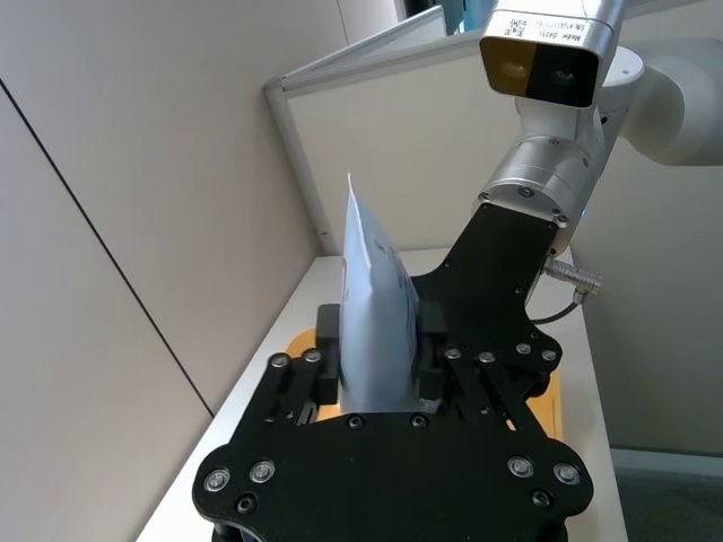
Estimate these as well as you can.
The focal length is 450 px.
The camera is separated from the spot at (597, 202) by 28.4 in.
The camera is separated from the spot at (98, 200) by 18.1 in.
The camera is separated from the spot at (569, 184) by 9.2 in.
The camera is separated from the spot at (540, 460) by 4.5 in.
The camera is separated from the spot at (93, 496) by 17.7 in.
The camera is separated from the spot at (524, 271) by 8.2 in.
